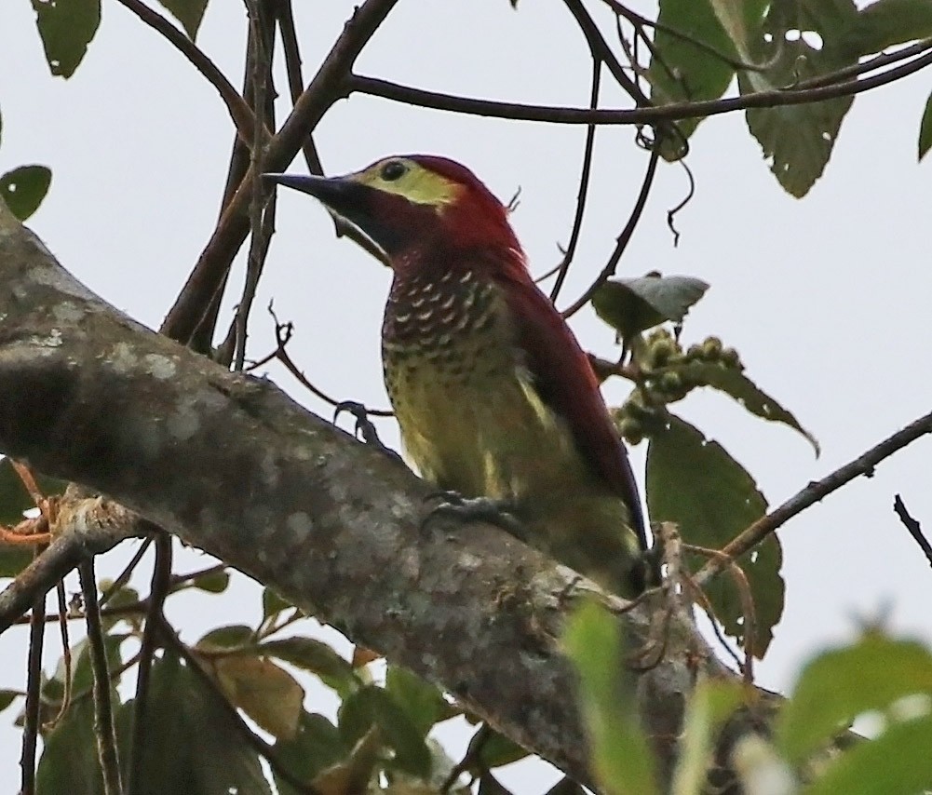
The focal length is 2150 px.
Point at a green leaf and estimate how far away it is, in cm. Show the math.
Pixel: (716, 520)
Endpoints: (669, 416), (772, 638)
Span in the image = √((772 - 669)² + (638 - 416)²) = 245 px
Real span ≈ 8.2 cm
Depth = focal length · real span / span in the image = 2150 · 8.2 / 245 = 72.0 cm
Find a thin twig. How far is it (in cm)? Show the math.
Pixel: (582, 188)
Endpoints: (556, 302), (601, 60)
Span in the image = √((601 - 556)² + (302 - 60)²) = 246 px
Real span ≈ 9.4 cm
Depth = focal length · real span / span in the image = 2150 · 9.4 / 246 = 82.2 cm
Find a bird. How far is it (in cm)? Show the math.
Pixel: (492, 367)
Endpoints: (375, 162), (622, 595)
Span in the image = √((622 - 375)² + (595 - 162)²) = 498 px
Real span ≈ 17.7 cm
Depth = focal length · real span / span in the image = 2150 · 17.7 / 498 = 76.4 cm
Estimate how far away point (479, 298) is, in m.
0.769
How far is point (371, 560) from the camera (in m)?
0.562
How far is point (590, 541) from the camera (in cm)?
78.3
